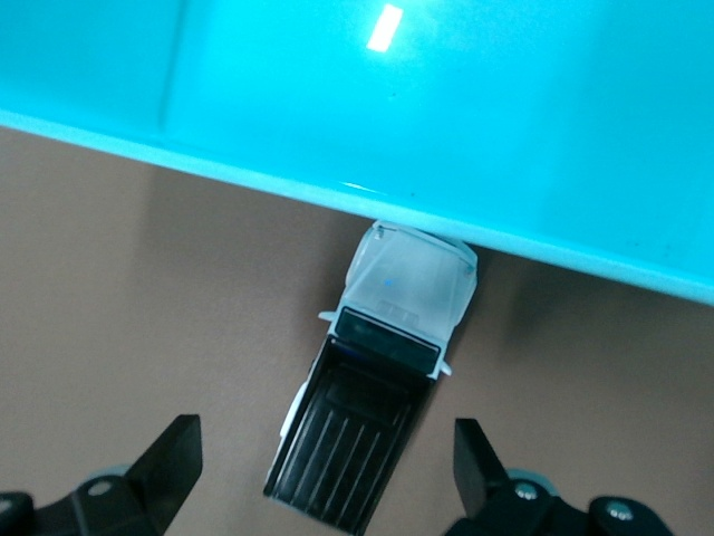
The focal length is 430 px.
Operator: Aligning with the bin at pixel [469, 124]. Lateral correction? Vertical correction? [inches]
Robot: right: 2.4; up: 4.7
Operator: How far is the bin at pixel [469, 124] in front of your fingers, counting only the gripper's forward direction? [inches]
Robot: 1.6
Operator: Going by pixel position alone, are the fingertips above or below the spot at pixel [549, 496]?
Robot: above
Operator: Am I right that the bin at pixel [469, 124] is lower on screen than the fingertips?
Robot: no
